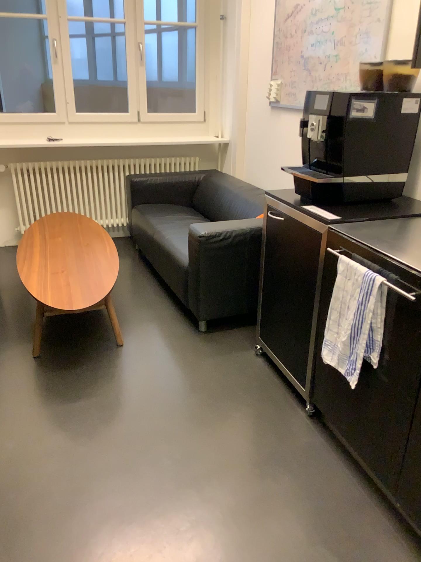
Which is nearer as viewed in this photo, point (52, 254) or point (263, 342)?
point (263, 342)

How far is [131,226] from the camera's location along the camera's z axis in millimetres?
3936

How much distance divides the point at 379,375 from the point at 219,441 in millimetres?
742

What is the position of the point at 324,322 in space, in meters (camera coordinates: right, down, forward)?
(0.43, 0.18, 1.74)

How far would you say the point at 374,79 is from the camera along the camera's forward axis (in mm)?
1981

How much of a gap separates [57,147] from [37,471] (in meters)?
2.81

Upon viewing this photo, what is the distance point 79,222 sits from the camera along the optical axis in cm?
345

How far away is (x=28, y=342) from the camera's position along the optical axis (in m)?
2.62

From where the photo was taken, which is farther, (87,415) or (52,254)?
(52,254)

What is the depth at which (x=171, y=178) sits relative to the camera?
3.99 metres

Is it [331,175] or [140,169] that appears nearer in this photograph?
[331,175]

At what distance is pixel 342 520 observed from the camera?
62.4 inches

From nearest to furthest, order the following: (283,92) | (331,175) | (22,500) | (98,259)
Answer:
1. (22,500)
2. (331,175)
3. (98,259)
4. (283,92)

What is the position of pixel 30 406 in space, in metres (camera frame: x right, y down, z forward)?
(-0.82, 0.60, 2.11)

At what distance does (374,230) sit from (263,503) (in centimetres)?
106

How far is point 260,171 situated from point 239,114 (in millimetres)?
629

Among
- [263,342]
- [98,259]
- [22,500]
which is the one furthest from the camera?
[98,259]

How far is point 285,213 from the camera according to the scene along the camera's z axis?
2059 mm

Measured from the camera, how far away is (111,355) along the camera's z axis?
251 cm

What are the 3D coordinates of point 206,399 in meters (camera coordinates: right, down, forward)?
(-0.02, 0.59, 2.18)

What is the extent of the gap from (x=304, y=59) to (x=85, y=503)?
2.64 metres

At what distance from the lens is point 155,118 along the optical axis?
4367 millimetres

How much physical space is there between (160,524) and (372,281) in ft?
3.53
